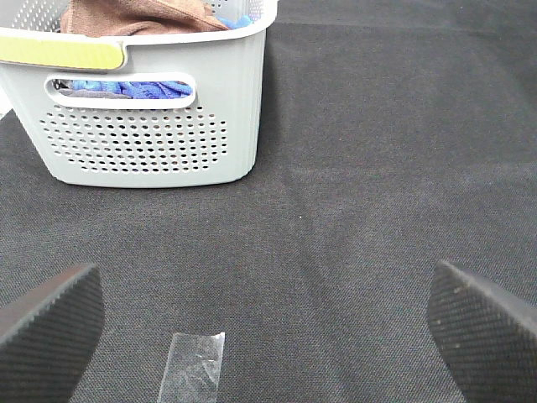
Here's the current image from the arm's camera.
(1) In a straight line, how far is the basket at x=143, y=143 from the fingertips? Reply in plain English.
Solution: The Euclidean distance from the gripper fingertips to the basket at x=143, y=143 is 11.1 in.
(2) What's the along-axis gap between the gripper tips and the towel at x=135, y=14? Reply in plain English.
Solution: Projected onto the approach axis, the distance from the fingertips to the towel at x=135, y=14 comes to 15.8 in.
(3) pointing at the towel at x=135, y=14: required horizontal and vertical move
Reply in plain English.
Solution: To point right at the towel at x=135, y=14, I need to shift 5.5 in to the left and 3.3 in up.
